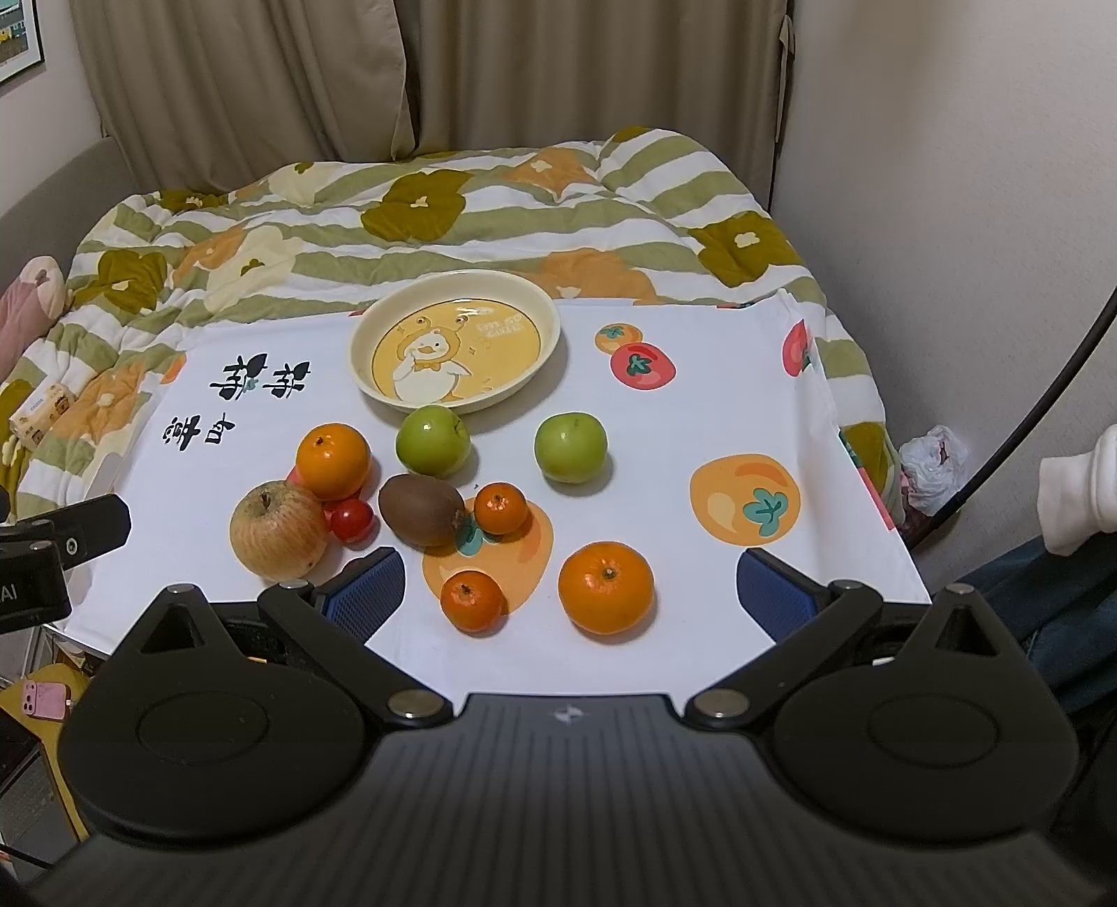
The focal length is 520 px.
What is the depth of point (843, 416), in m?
0.627
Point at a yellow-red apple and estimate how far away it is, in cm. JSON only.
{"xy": [278, 529], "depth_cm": 29.8}
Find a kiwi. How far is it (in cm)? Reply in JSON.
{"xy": [422, 508], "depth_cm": 34.0}
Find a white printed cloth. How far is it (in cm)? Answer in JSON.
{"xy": [697, 433], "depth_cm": 41.9}
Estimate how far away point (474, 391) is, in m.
0.447
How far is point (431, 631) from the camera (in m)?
0.314
